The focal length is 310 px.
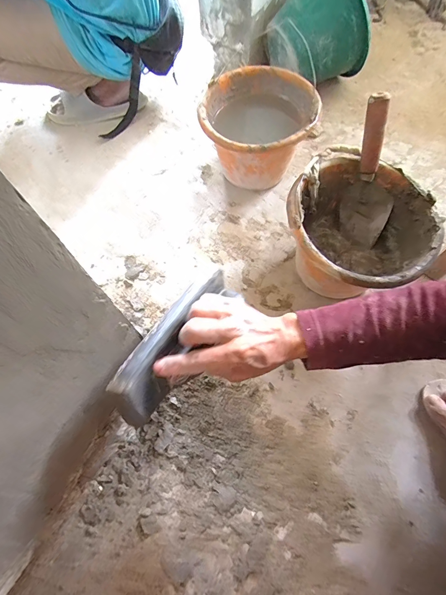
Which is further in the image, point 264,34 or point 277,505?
point 264,34

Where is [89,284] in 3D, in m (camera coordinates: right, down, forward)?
(-0.102, -0.010, 0.239)

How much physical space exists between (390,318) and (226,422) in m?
0.333

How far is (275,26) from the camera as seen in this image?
746mm

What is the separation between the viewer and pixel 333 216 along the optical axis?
63.0 centimetres

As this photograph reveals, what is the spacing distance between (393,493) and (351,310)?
0.348 m

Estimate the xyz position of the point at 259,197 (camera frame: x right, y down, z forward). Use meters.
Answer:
(0.088, -0.238, 0.748)

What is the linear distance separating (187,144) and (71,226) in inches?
14.26

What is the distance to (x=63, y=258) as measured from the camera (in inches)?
8.02

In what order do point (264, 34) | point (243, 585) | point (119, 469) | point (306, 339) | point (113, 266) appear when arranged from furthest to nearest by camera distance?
1. point (264, 34)
2. point (113, 266)
3. point (119, 469)
4. point (243, 585)
5. point (306, 339)

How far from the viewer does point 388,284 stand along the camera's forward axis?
0.469m

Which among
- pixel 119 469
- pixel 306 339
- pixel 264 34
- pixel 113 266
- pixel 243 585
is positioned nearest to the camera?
pixel 306 339

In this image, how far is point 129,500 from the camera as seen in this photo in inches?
19.80

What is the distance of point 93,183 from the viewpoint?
782 mm

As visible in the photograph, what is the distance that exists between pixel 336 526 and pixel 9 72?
1.063 meters

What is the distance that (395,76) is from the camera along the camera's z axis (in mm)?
903

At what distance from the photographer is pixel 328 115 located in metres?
0.839

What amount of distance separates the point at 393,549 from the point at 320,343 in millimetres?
369

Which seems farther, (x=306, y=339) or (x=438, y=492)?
(x=438, y=492)

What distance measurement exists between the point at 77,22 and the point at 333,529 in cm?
103.9

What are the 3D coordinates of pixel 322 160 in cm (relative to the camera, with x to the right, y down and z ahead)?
(17.8, -24.4, 55.8)

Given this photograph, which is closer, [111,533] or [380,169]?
[111,533]

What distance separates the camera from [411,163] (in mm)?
781
